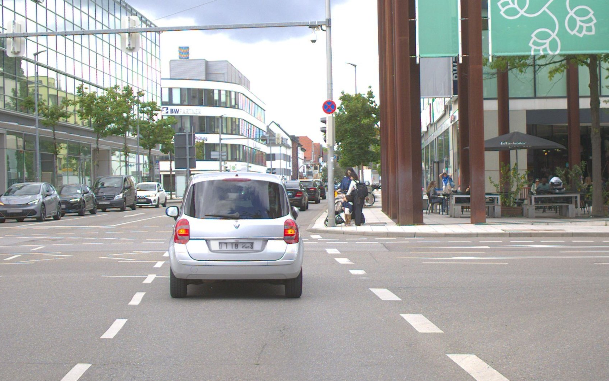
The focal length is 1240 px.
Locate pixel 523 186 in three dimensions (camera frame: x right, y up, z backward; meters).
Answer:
(9.09, 0.15, -51.20)

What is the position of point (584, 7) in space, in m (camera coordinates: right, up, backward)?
(7.77, 5.04, -34.23)

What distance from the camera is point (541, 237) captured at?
29504mm

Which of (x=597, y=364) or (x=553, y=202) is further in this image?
(x=553, y=202)

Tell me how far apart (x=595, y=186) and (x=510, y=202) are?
8609 mm

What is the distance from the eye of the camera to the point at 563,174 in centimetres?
5236

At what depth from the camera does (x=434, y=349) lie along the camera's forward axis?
1095 centimetres

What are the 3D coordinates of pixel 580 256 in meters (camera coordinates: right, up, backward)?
(5.18, -1.23, -23.24)

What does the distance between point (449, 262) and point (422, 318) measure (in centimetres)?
827

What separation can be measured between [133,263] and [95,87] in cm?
5599

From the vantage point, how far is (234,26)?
1381 inches

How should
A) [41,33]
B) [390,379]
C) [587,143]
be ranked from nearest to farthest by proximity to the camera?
[390,379]
[41,33]
[587,143]

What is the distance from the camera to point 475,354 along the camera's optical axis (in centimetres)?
1068

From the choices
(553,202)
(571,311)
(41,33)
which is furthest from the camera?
(553,202)

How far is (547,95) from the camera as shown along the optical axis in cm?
5125

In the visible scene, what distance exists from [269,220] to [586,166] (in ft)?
117

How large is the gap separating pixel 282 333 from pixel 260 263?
270 cm

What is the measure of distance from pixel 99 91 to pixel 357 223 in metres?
42.8

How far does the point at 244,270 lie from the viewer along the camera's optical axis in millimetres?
14543

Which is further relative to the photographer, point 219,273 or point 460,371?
point 219,273

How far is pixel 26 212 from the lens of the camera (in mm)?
47042

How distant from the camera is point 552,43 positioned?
112ft

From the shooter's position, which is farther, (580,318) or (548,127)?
(548,127)
